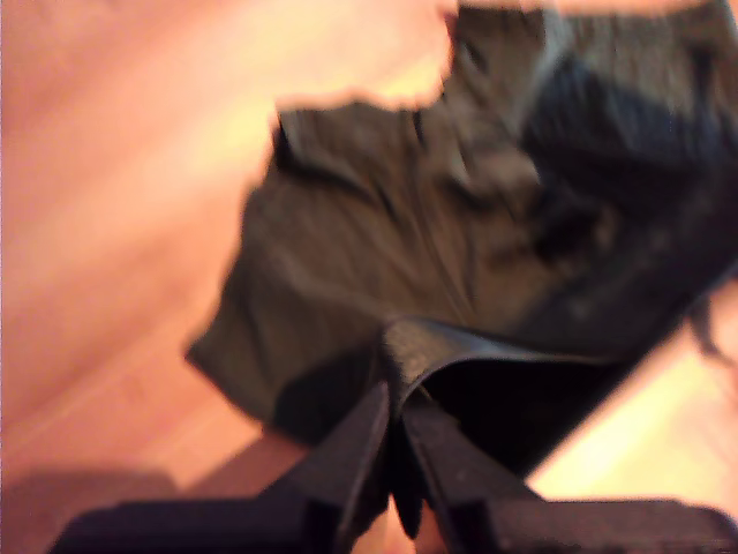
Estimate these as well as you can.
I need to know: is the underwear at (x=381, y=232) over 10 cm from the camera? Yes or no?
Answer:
yes
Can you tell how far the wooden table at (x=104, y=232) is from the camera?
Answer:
29.2 cm
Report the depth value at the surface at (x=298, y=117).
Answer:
31.4 cm
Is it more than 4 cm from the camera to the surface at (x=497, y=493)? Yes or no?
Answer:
yes
